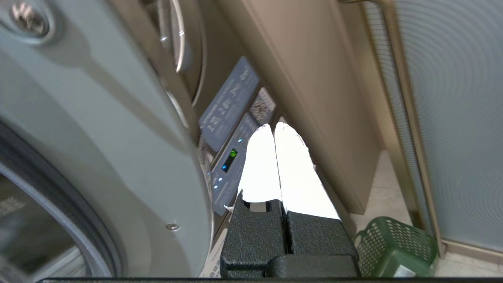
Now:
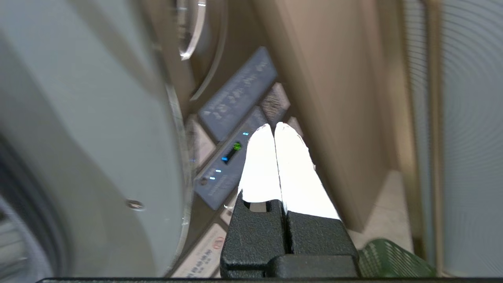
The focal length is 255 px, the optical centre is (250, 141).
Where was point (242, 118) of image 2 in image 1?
[235, 126]
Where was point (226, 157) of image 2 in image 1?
[225, 165]
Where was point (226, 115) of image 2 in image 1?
[218, 126]
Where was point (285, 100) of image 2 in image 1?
[271, 101]
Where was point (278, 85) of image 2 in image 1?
[262, 89]
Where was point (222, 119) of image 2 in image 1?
[215, 131]
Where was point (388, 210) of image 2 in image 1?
[384, 189]
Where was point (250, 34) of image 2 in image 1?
[229, 46]
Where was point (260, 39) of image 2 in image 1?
[239, 49]
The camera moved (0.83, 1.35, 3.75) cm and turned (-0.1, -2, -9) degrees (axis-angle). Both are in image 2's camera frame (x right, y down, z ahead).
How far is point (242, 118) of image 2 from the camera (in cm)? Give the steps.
Match in image 1: (235, 126)
Lens distortion: small
Corrected for the turn = (235, 126) rotated by (0.1, 2, 9) degrees = (246, 124)
Parallax in y = 124 − 118 = 6 px, too small to triangulate
Depth by eye ≈ 67.8 cm
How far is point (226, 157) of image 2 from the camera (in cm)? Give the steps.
Match in image 1: (225, 165)
Lens distortion: small
Corrected for the turn = (225, 165) rotated by (0.1, 2, 9) degrees = (231, 161)
Parallax in x = 231 − 226 = 5 px, too small to triangulate
Depth by eye ≈ 64.6 cm
